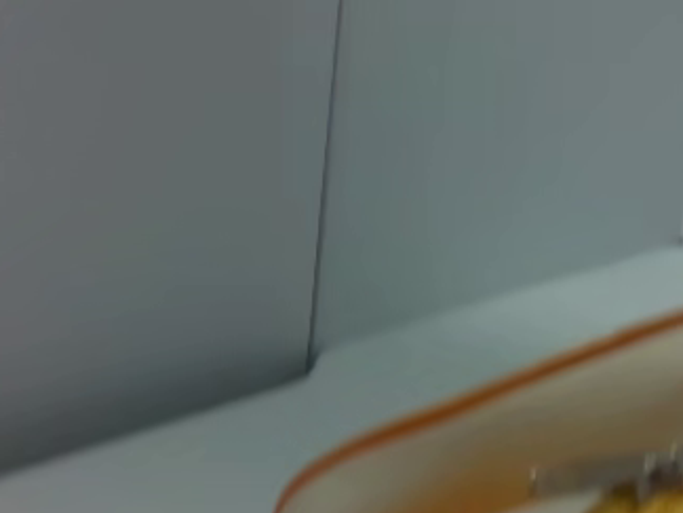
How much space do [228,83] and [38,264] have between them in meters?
0.115

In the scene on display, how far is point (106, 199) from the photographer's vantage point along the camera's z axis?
0.484m

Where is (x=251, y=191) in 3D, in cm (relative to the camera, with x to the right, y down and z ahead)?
(-3.8, -2.8, 55.0)

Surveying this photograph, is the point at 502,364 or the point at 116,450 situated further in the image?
the point at 502,364

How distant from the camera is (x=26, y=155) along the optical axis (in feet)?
1.482

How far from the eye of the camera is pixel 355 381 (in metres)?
0.577

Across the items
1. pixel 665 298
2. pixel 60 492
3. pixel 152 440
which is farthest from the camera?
pixel 665 298

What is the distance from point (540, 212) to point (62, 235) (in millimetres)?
360

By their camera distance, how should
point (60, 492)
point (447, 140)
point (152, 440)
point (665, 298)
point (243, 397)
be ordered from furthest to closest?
point (665, 298) → point (447, 140) → point (243, 397) → point (152, 440) → point (60, 492)

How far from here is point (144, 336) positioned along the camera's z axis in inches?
20.26

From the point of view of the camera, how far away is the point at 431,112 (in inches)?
25.40

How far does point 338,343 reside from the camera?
2.037ft

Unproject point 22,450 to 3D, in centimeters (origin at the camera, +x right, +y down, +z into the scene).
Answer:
(-11.8, 7.2, 47.3)

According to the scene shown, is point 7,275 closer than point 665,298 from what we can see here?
Yes

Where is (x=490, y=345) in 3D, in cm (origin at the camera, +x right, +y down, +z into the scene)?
(7.5, 4.5, 64.3)

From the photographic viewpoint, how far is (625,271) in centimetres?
82.8

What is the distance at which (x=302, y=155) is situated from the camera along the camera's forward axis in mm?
572

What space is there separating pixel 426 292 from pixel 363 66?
0.451ft

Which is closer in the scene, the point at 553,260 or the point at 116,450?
the point at 116,450

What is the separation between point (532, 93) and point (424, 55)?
0.111m

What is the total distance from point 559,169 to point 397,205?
0.534 feet

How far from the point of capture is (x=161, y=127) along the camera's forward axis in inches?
19.70

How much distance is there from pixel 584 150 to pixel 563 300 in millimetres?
100
